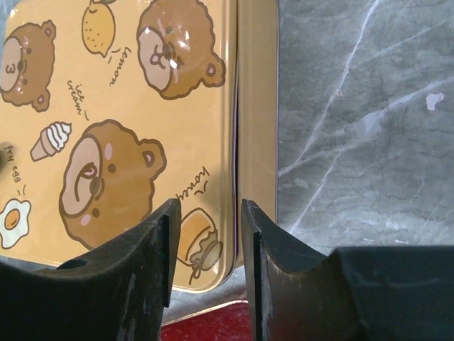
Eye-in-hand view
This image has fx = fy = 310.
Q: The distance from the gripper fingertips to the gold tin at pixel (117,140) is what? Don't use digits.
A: Three inches
